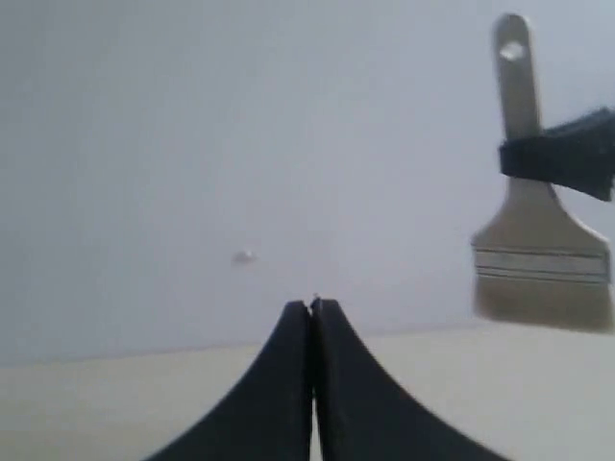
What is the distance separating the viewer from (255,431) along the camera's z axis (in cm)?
6.5

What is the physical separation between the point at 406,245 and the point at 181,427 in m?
0.35

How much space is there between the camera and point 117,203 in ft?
1.72

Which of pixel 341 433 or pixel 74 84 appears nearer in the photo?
pixel 341 433

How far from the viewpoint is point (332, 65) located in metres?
0.55

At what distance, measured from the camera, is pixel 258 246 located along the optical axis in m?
0.59

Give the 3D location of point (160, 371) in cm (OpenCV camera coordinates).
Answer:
(-17.7, 19.8, 58.1)

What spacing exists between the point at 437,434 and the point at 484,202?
0.64 metres

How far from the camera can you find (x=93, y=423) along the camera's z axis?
0.49 meters

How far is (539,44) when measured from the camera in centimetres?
60.7

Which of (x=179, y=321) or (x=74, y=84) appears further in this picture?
(x=179, y=321)

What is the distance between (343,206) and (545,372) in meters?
0.37

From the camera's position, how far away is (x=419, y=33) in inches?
22.26

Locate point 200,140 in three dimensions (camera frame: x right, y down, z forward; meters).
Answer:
(-0.118, -0.077, 0.529)

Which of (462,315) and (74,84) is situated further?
(462,315)

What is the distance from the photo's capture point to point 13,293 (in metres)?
0.52

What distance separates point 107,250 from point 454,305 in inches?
18.92
